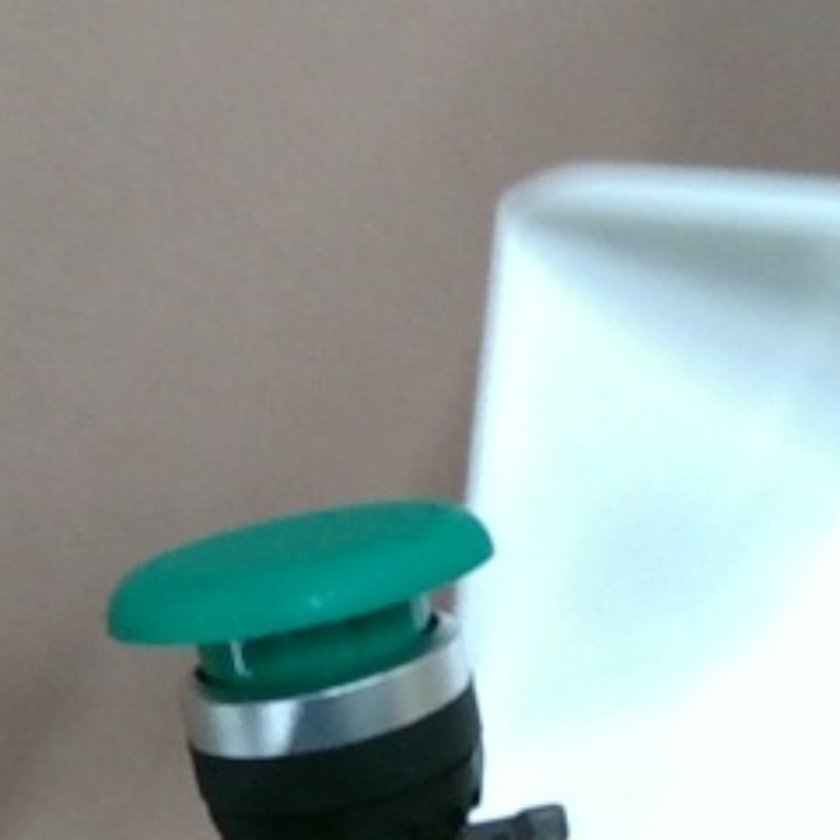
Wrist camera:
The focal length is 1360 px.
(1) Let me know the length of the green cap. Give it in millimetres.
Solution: approximately 37 mm
